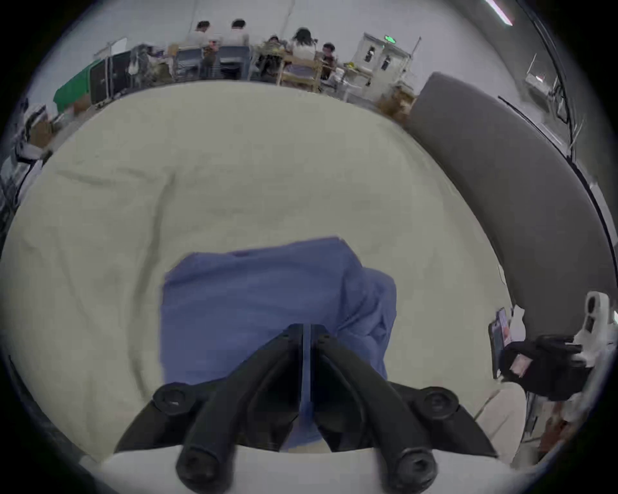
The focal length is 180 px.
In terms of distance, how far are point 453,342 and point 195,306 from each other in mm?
386

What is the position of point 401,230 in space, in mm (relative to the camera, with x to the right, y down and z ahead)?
(176, -33, 320)

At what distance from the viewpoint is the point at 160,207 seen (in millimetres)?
202

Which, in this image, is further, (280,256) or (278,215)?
(278,215)

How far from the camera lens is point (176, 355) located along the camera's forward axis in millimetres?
107

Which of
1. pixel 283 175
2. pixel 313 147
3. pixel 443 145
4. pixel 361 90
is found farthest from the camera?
pixel 361 90

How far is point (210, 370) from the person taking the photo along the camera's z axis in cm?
10.5

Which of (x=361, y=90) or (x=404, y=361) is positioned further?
(x=361, y=90)

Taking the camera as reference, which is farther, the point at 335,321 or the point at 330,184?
the point at 330,184

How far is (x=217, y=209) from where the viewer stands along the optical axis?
9.03 inches

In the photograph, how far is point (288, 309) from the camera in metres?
0.15

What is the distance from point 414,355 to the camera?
19.7 centimetres

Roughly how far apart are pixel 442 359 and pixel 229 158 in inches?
19.82

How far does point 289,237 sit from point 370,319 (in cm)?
14.2

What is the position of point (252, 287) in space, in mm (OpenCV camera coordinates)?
(-59, 41, 183)

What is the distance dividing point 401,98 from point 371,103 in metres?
1.01

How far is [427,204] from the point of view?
419mm

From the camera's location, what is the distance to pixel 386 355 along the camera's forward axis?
0.19 meters

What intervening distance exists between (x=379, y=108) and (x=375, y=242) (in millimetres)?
5975

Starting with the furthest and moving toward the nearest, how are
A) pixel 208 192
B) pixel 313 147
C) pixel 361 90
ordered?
pixel 361 90
pixel 313 147
pixel 208 192

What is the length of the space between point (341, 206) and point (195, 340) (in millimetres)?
278

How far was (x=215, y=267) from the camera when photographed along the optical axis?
18.3 cm

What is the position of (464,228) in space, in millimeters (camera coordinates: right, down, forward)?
(496, -61, 443)
